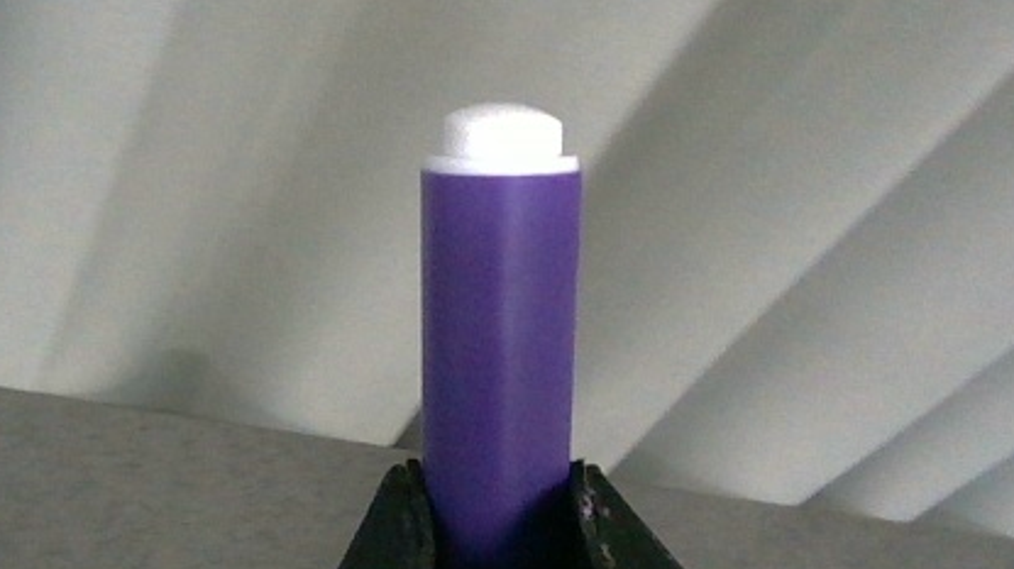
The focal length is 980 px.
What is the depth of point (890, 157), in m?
0.409
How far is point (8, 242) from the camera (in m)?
0.369
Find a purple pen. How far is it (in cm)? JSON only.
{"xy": [502, 194], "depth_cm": 8.6}
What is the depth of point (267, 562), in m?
0.421
